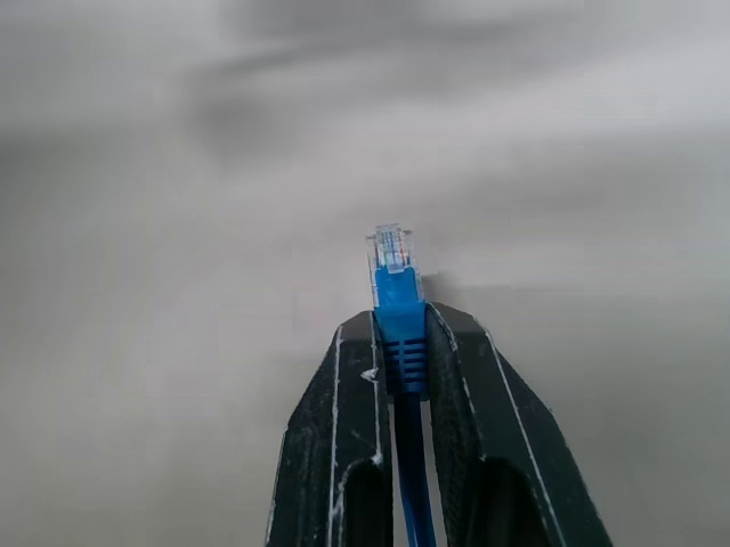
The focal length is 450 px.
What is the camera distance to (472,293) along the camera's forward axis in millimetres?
111

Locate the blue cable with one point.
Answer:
(396, 300)

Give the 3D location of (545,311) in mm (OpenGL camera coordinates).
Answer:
(44, -9, -106)

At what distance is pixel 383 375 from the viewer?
0.232ft

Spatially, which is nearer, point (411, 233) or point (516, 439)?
point (516, 439)

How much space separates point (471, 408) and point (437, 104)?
10.1cm

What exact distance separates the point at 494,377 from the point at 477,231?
5.6 cm

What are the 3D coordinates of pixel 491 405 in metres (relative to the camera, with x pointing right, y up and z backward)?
(0.019, -0.019, -0.064)

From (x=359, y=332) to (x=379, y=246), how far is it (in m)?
0.028

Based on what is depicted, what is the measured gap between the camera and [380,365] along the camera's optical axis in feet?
0.239

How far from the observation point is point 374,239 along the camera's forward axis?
105 millimetres

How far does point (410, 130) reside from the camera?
132 millimetres

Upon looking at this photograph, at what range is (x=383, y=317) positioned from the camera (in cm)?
9.0

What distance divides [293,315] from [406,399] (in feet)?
0.119

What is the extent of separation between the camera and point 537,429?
6.3 cm

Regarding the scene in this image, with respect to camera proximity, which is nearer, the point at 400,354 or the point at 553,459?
the point at 553,459

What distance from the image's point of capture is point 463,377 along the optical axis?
6.8 cm
